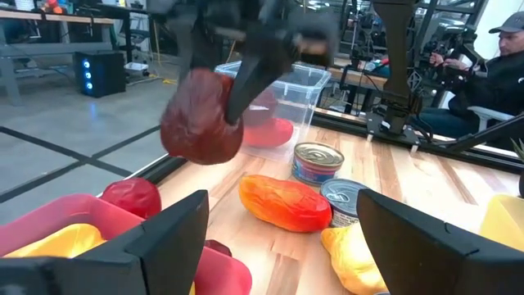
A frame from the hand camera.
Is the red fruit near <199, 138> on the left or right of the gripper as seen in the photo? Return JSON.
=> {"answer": "left"}
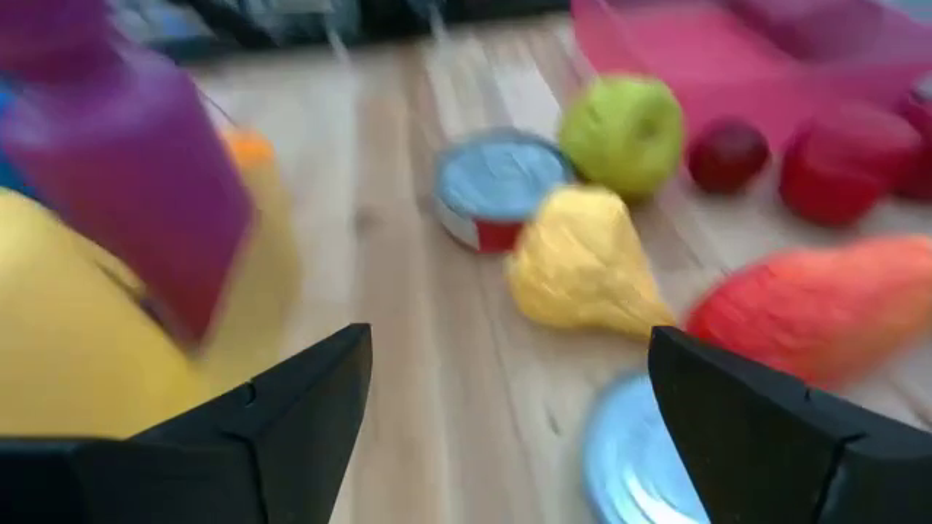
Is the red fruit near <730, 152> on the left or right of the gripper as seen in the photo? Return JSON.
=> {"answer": "right"}
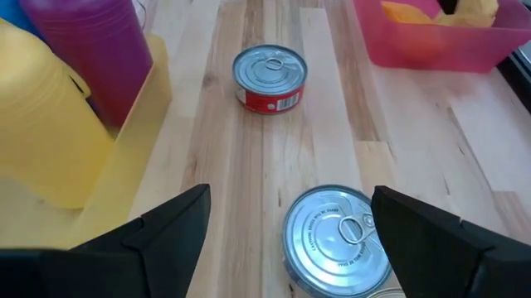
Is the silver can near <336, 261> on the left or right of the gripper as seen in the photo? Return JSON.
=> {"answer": "right"}
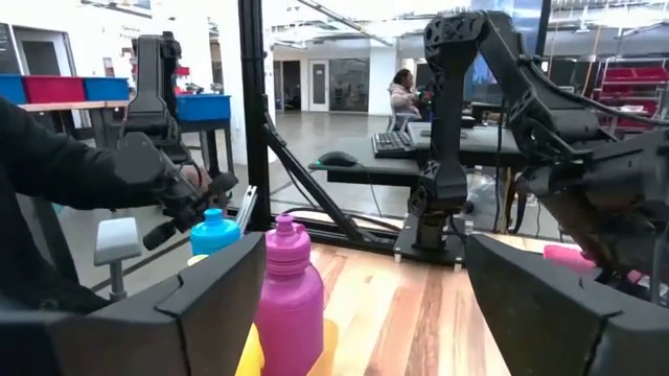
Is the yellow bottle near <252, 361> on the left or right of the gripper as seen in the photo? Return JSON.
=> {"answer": "left"}
